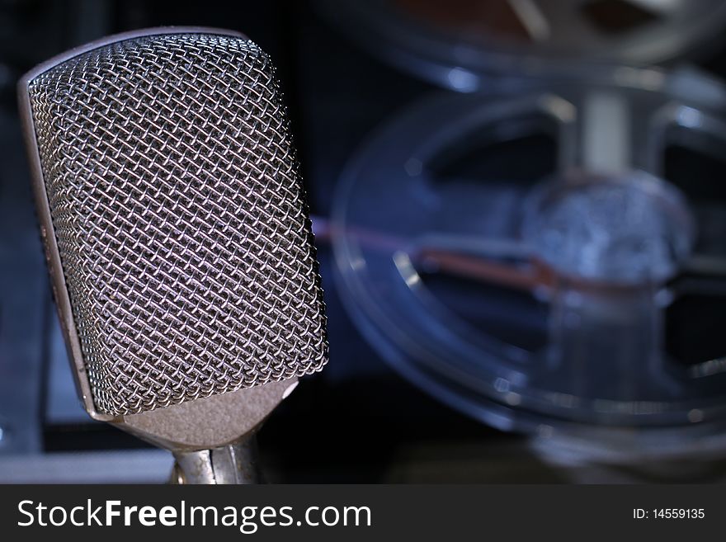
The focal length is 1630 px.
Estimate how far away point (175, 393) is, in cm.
33.0
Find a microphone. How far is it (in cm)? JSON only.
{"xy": [177, 238], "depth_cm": 32.3}
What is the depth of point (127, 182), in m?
0.32
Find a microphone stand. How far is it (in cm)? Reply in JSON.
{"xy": [218, 464], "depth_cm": 35.1}
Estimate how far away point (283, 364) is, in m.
0.34
